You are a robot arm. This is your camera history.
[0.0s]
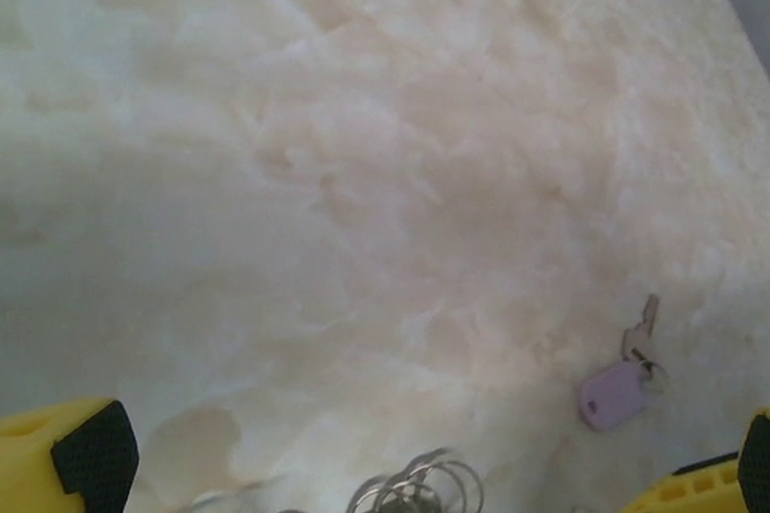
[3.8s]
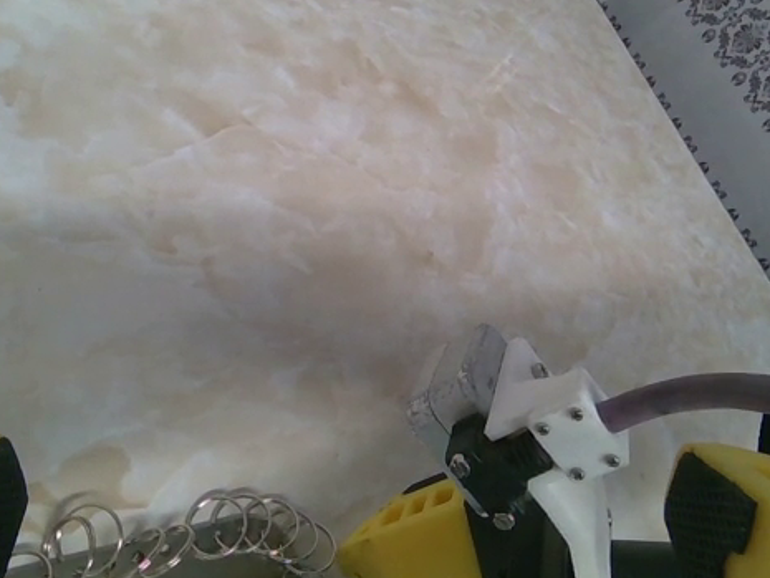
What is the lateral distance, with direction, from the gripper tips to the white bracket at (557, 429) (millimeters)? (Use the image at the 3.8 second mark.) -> Approximately 49 millimetres to the right.
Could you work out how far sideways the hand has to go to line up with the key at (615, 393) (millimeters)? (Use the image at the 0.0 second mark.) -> Close to 83 millimetres to the right.
